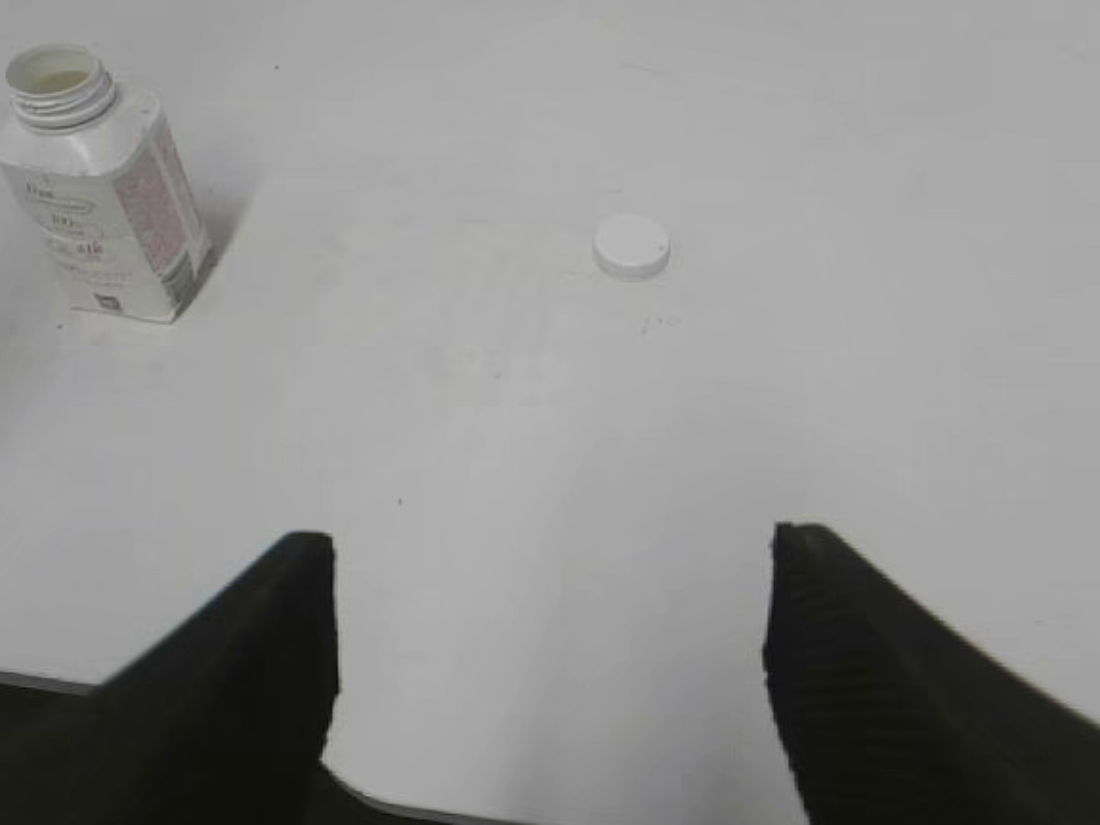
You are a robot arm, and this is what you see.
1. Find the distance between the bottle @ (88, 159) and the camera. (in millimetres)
~379 mm
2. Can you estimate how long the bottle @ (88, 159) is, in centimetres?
~12.7 cm
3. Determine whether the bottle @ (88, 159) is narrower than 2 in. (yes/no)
no
